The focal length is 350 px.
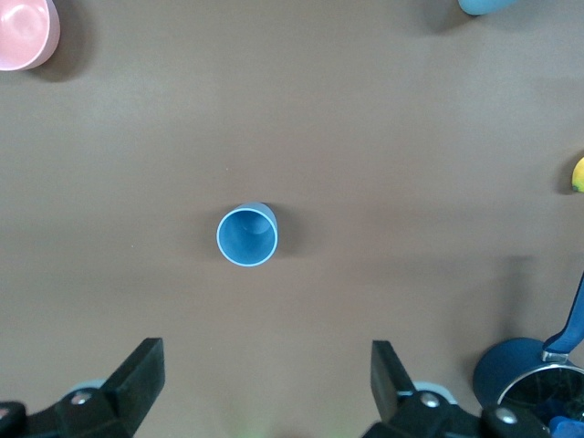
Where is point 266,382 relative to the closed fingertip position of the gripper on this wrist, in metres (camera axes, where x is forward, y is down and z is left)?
(0.462, 0.229, 0.038)

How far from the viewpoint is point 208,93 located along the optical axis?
1.678ft

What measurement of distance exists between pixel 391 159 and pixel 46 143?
524 mm

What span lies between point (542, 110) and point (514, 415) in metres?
0.556

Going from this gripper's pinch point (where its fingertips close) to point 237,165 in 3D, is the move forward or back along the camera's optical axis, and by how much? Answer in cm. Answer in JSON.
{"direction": "forward", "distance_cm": 37.2}

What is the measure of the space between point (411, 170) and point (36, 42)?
0.566 metres

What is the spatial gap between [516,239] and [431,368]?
10.29 inches

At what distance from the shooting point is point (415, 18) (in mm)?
484

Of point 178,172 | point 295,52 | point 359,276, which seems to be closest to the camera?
point 295,52

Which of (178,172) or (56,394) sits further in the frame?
(56,394)

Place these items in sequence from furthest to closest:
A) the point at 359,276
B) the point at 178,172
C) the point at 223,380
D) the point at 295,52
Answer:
the point at 223,380 → the point at 359,276 → the point at 178,172 → the point at 295,52

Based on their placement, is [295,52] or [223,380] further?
[223,380]

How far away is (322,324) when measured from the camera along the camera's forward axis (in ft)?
1.957

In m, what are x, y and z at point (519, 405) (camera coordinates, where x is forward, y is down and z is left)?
(0.528, 0.280, -0.340)

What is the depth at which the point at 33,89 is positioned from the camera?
0.514m

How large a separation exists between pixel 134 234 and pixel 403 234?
429 mm

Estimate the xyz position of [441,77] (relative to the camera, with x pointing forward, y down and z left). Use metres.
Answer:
(0.501, -0.205, -0.210)

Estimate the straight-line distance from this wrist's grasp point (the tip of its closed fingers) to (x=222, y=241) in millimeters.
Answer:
316

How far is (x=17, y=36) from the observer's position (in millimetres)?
490

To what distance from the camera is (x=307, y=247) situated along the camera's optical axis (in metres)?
0.565

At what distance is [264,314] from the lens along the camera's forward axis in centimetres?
59.4

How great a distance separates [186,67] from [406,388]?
0.513m

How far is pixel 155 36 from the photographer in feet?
1.624

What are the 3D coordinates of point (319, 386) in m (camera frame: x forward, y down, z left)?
(0.626, 0.296, -0.045)

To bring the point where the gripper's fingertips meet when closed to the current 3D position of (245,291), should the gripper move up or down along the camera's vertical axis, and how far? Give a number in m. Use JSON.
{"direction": "down", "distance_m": 0.058}

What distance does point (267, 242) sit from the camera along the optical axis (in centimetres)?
52.2

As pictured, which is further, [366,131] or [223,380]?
[223,380]
